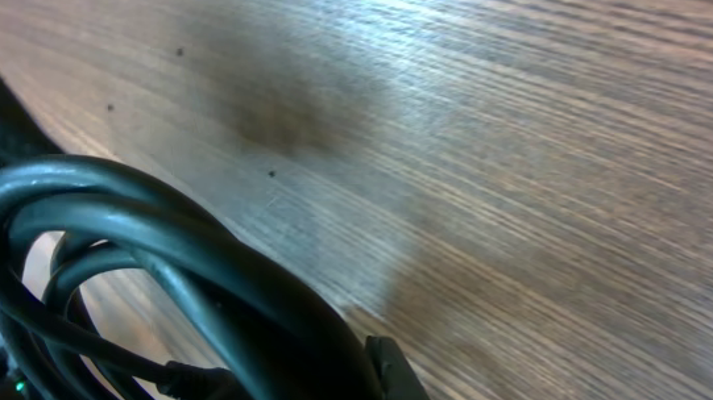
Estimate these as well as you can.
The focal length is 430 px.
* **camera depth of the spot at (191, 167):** 9 inches
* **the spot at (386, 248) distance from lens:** 7 inches
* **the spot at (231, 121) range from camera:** 9 inches
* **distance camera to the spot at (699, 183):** 5 inches
